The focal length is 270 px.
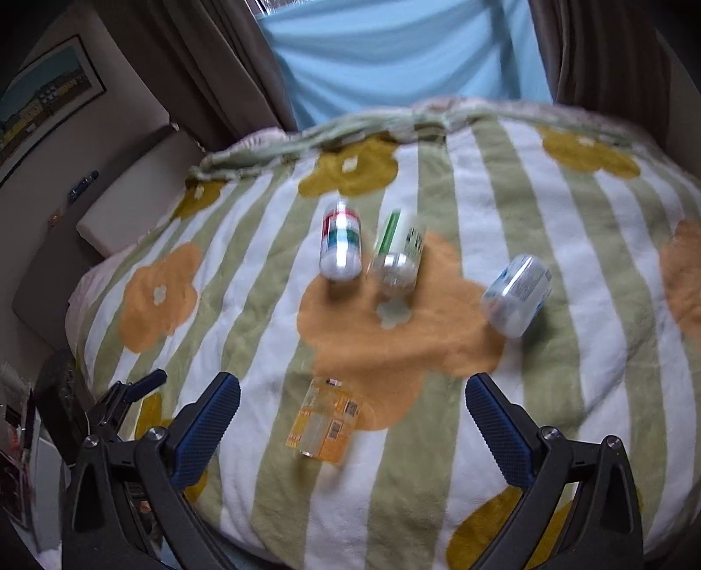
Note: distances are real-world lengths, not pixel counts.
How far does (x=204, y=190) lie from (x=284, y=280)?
57.4 centimetres

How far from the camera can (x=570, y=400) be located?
187mm

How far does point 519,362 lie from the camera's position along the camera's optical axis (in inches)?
9.46

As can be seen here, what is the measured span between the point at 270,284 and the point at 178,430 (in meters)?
0.394

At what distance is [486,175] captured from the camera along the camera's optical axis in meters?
0.404

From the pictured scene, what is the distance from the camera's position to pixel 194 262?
0.557 metres

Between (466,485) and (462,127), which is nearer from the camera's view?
(466,485)

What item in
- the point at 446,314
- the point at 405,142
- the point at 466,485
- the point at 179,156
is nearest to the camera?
the point at 466,485

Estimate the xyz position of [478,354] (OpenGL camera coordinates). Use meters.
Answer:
(0.138, -0.059, -0.263)

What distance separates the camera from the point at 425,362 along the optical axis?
0.279 m

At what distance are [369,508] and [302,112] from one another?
4.335 feet

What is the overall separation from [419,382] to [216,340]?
1.086ft

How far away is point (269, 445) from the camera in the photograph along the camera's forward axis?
275 mm

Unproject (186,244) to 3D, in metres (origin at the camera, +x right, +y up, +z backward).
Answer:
(-0.412, 0.138, -0.580)

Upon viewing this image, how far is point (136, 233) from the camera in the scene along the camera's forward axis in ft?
2.442

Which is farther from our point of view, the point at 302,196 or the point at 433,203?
the point at 302,196

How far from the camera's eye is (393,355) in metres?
0.297
